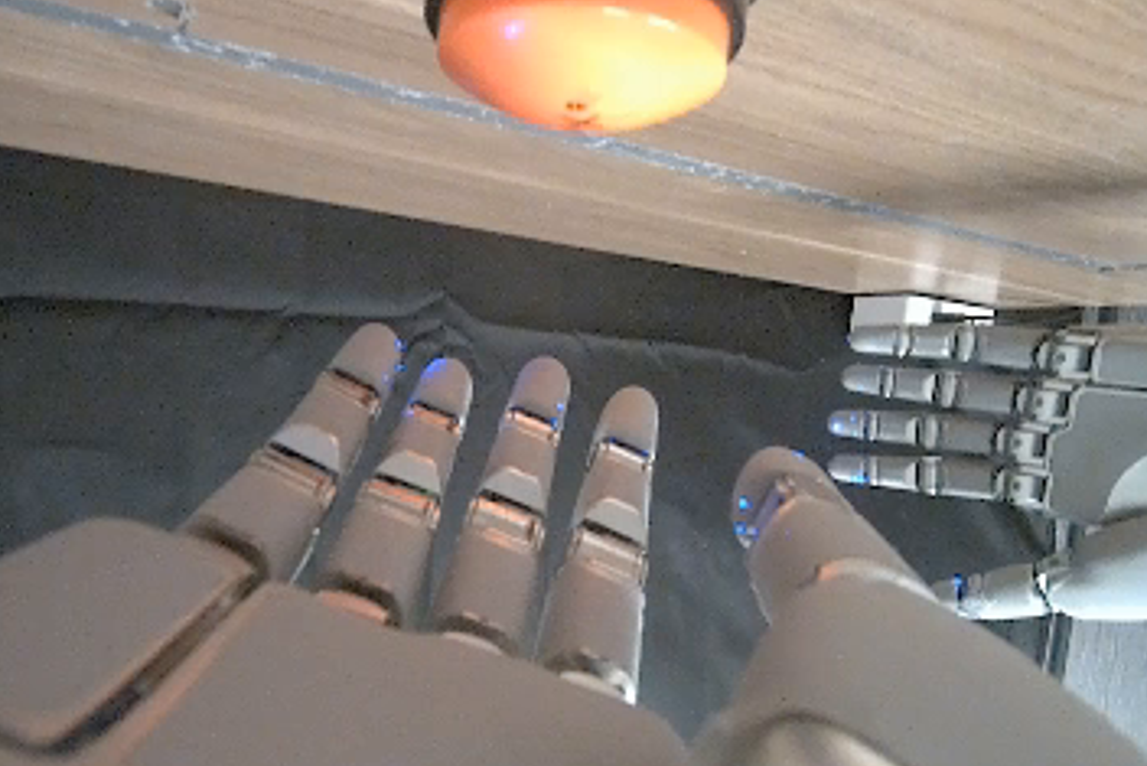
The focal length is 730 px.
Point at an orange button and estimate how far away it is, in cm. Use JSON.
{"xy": [581, 40], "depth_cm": 15.1}
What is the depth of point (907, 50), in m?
0.23
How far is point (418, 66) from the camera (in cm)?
27.4
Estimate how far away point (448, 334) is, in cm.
60.1
